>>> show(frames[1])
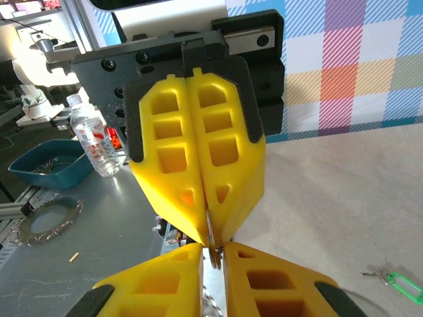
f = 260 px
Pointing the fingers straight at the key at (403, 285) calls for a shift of 10.6 inches right and 9.6 inches down.
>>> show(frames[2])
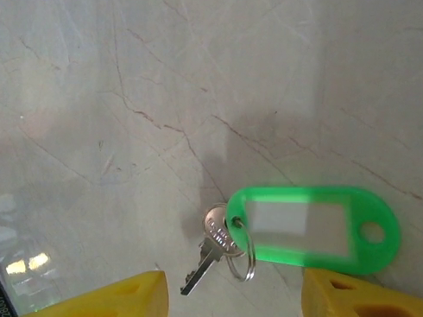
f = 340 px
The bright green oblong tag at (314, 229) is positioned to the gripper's right.
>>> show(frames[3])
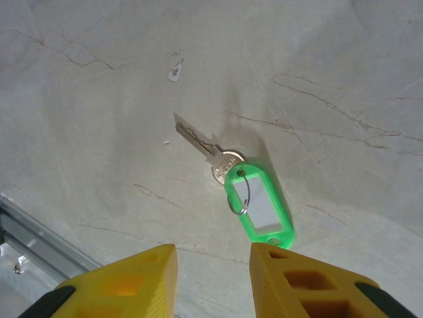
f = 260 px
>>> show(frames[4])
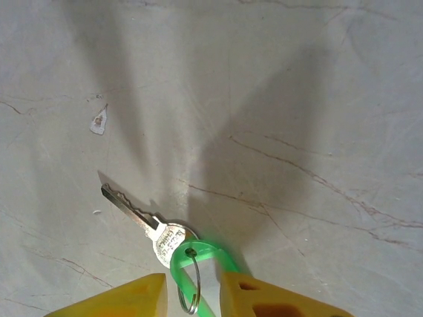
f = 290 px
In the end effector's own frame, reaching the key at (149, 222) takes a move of 0.6 inches left, 0.5 inches up and 0.7 inches forward.
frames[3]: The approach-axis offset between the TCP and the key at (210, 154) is 1.8 inches.
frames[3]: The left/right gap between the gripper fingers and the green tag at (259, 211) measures 0.9 inches right.
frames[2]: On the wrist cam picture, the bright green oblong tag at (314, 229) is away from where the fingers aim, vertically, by 0.7 inches up.
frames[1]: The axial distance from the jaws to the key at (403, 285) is 7.0 inches.
